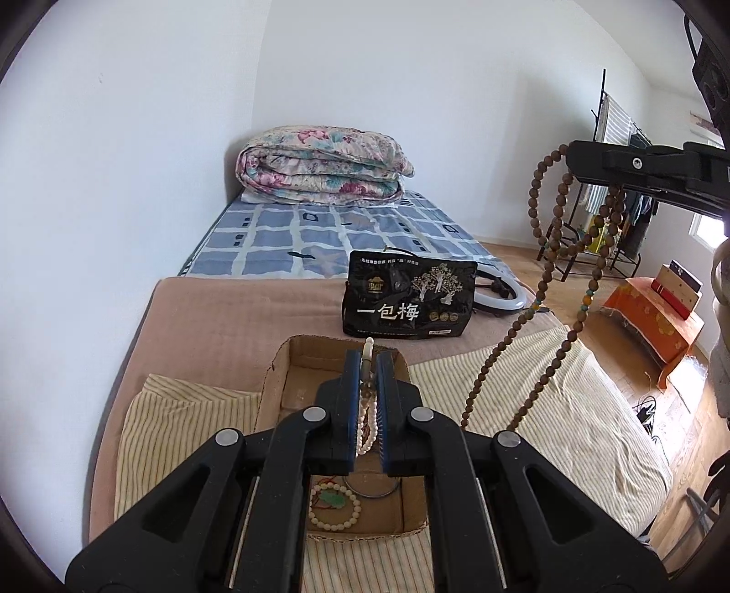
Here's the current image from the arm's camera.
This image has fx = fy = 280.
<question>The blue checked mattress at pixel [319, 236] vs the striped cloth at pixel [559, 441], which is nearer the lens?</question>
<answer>the striped cloth</answer>
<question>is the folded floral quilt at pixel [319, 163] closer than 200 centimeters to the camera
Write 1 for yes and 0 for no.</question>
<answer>1</answer>
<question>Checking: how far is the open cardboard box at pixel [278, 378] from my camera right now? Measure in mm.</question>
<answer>349 millimeters</answer>
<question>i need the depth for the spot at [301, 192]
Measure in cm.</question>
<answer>108.6 centimeters</answer>
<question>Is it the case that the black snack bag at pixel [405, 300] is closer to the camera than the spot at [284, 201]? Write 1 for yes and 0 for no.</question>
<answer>1</answer>
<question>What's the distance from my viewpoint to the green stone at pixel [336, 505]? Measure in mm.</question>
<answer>235 millimeters</answer>
